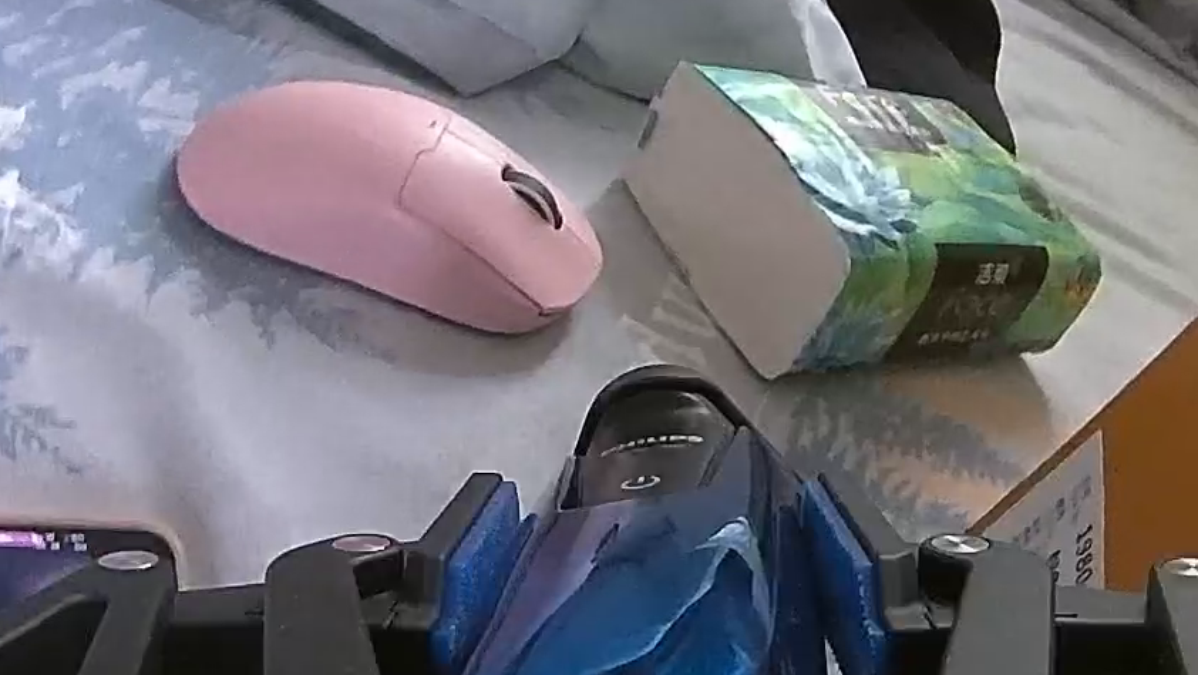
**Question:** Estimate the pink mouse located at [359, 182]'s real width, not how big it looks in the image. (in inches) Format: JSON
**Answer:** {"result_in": 1.8}

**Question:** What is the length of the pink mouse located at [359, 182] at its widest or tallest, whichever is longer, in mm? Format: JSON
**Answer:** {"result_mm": 100}

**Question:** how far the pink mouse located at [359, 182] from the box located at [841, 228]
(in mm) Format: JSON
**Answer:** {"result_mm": 109}

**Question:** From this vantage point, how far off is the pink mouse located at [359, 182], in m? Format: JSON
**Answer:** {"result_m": 0.222}

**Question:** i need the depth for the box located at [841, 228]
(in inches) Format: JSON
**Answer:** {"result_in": 9.6}

